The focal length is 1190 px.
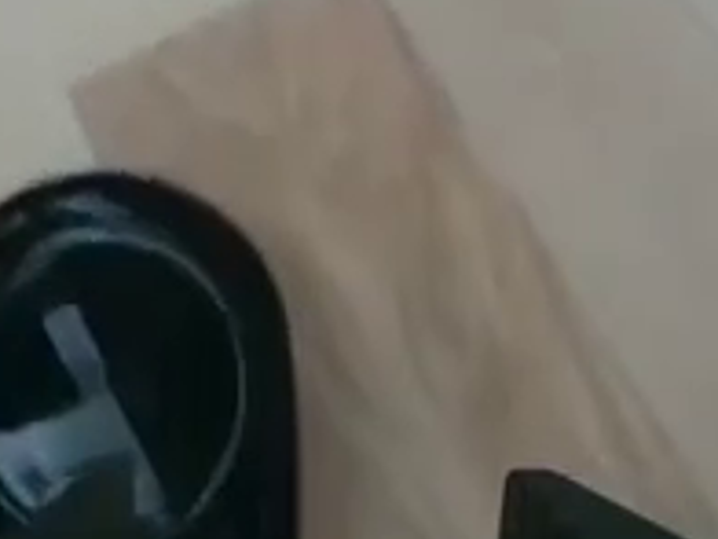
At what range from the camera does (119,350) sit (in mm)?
142

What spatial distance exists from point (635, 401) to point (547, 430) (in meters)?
0.01

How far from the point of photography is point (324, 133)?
0.16 meters

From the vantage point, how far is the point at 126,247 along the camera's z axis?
0.485 ft

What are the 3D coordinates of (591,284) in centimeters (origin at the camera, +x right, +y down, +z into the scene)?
(2.8, 0.2, 14.9)

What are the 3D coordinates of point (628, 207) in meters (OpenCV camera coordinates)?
(0.033, -0.008, 0.153)

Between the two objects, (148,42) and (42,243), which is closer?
(42,243)

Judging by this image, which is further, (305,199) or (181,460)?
(305,199)

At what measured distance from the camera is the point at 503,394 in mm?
145

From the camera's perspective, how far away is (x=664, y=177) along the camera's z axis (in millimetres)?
154

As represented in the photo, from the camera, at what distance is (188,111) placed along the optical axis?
16.8 cm

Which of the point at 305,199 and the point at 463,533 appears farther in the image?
the point at 305,199

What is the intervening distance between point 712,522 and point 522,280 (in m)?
0.04

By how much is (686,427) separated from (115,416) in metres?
0.07

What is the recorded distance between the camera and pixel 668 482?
138 millimetres

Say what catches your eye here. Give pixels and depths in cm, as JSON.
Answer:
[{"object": "glossy black teardrop plate", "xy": [100, 390], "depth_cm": 14.1}]

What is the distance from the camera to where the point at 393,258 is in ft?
0.51

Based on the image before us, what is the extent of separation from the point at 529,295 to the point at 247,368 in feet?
0.12
